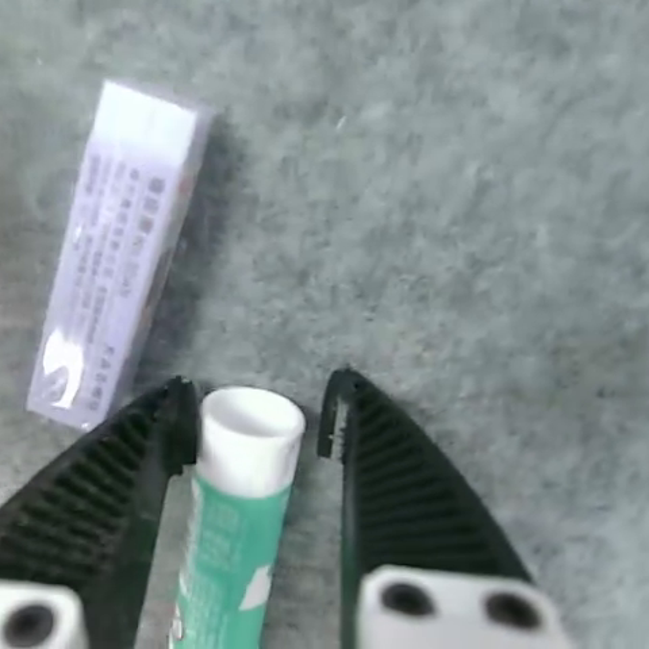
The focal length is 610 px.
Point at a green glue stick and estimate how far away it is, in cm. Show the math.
Location: (226, 542)
Opposite edges: (191, 515), (282, 527)
Size in pixels = sqrt((282 - 191)**2 + (527 - 515)**2) = 92 px
Actual size ~ 1.7 cm
Distance from the camera = focal length * actual size / size in pixels = 610 * 1.7 / 92 = 11.3 cm
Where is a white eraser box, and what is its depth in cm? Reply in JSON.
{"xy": [118, 249], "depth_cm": 9.4}
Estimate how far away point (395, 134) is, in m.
0.099
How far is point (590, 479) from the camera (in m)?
0.120
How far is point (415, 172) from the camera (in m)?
0.101
